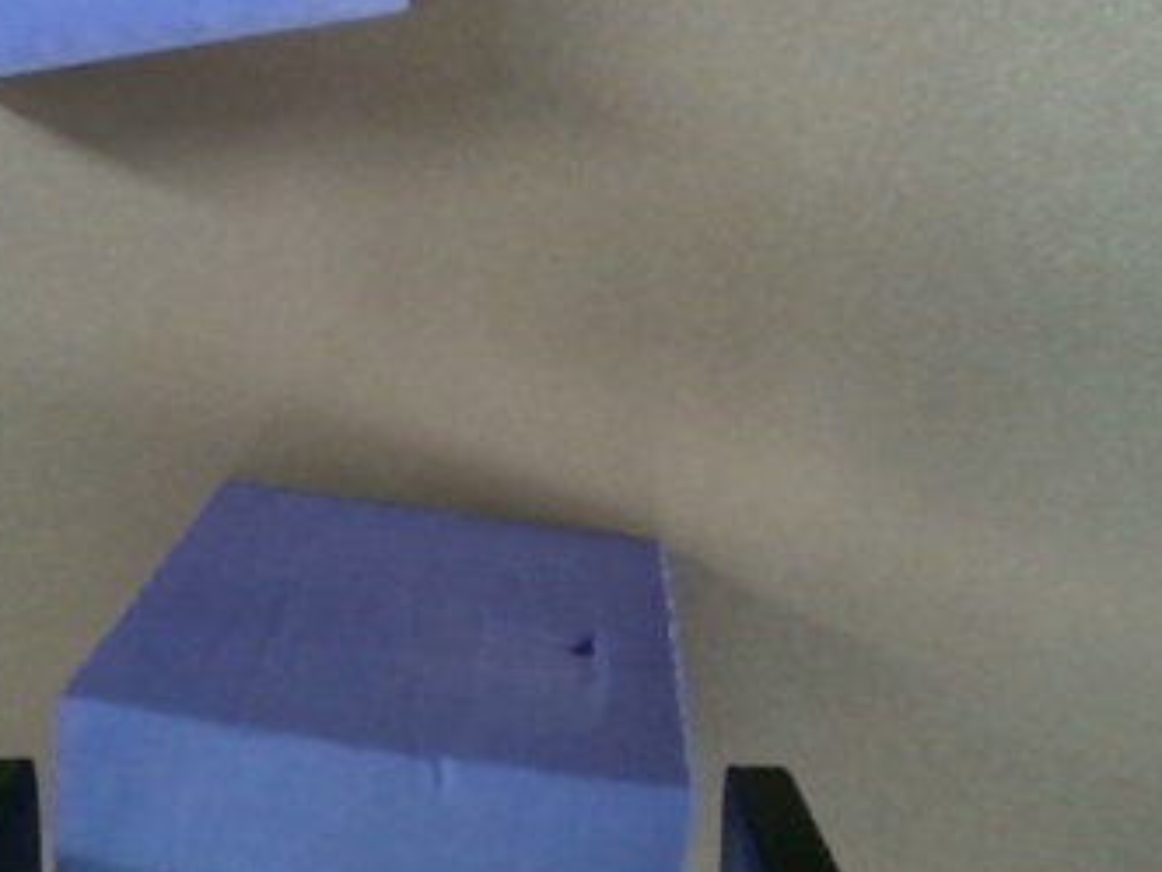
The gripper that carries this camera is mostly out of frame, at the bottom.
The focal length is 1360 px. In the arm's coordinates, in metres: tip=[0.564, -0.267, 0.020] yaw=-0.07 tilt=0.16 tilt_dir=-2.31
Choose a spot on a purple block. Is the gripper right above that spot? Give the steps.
Purple block: pixel (376, 793)
Where the gripper would land: (377, 857)
Offset right in the picture ≈ 0.006 m
Offset up in the picture ≈ 0.028 m
Picture right, in the arm's axes = (cos(yaw), sin(yaw)) = (cos(-0.07), sin(-0.07)) = (0.998, -0.070)
Picture up, in the arm's axes = (-sin(yaw), cos(yaw)) = (0.070, 0.998)
Move = offset right × picture right + offset up × picture up = 0.006 × (0.998, -0.070) + 0.028 × (0.070, 0.998) = (0.008, 0.028) m
New position = tip + move = (0.564, -0.267) + (0.008, 0.028) = (0.572, -0.239) m
Length of the move = √(0.008² + 0.028²) = 0.029 m
Lined up (within 0.02 m)? 0.029 ≥ 0.02, so no
